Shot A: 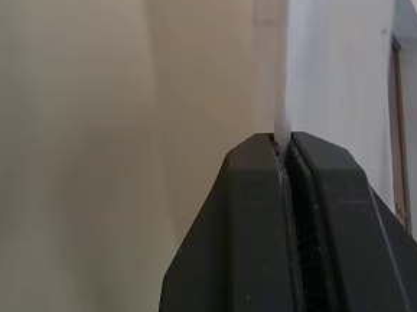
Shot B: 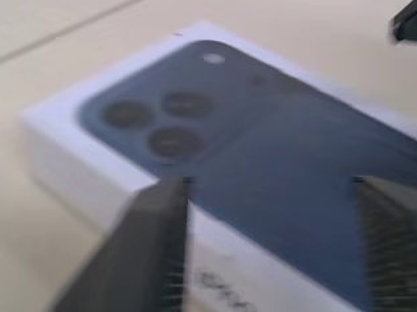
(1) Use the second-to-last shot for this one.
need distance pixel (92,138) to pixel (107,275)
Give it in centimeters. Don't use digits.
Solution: Three centimetres.
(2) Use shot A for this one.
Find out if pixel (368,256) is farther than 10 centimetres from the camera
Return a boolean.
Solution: False
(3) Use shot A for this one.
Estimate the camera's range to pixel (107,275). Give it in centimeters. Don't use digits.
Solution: Twelve centimetres.
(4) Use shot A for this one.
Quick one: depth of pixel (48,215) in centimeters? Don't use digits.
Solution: Eleven centimetres.
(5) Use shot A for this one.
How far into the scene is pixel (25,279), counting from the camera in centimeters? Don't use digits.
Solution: Ten centimetres.
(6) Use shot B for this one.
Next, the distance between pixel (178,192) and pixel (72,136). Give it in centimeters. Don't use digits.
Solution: Eight centimetres.
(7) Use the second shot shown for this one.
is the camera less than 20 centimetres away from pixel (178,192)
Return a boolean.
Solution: True
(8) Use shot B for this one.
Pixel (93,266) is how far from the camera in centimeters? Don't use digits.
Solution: Seven centimetres.
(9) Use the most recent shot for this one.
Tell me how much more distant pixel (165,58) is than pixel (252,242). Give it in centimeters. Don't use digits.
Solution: Six centimetres.
